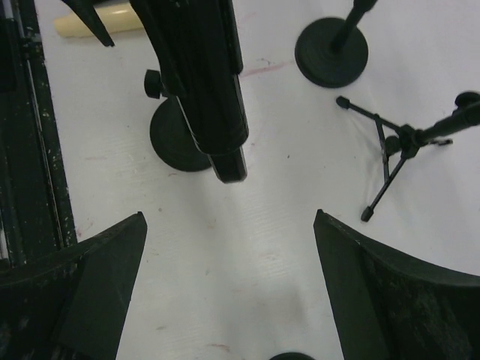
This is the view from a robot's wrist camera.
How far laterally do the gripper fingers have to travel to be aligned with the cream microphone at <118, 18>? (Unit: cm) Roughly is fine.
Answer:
left: 16
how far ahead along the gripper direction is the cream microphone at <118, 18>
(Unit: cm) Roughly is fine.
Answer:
36
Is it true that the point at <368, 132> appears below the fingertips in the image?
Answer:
no
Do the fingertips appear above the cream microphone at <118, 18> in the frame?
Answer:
no
